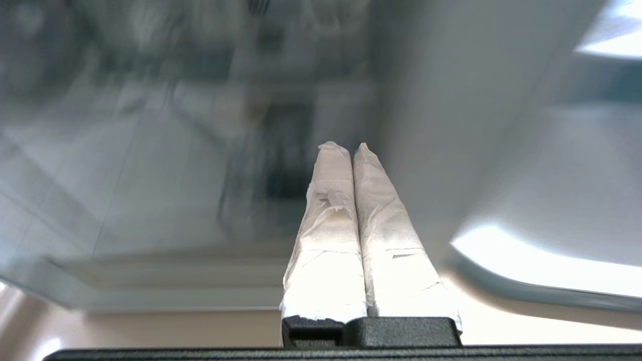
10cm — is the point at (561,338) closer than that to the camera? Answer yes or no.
No.

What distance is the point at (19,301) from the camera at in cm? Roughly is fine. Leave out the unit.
34

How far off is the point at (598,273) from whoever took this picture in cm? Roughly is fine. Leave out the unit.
35

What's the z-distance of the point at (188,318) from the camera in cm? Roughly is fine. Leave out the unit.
35

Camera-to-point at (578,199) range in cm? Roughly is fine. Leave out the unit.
45

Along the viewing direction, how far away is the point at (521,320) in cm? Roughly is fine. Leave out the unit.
36

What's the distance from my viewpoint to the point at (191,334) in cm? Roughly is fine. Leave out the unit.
34

